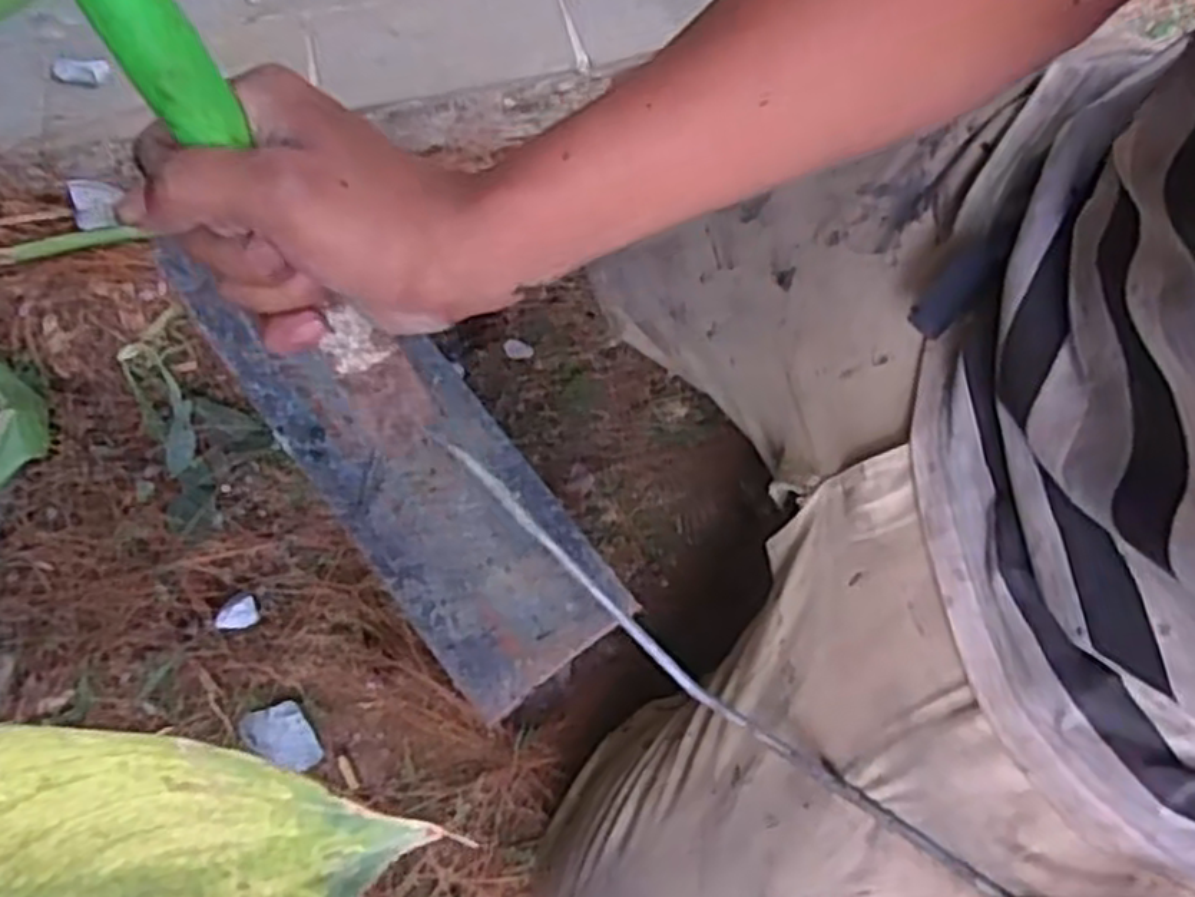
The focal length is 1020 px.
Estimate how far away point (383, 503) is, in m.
0.556
